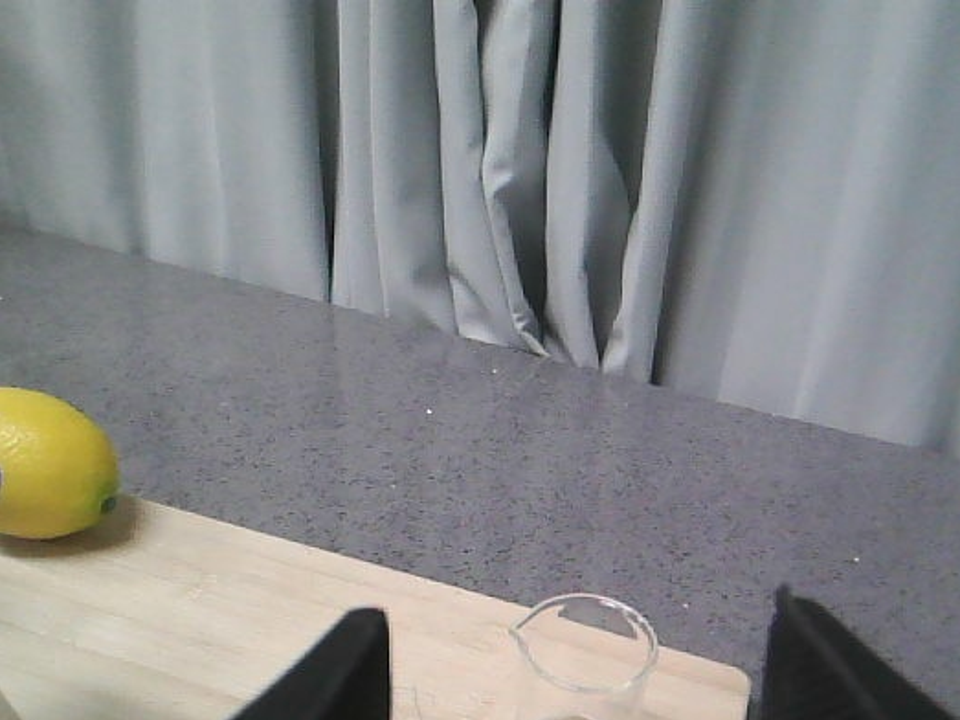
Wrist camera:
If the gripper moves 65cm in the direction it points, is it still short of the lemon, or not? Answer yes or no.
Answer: No
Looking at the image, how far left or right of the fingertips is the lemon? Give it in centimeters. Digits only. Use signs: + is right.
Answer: -22.6
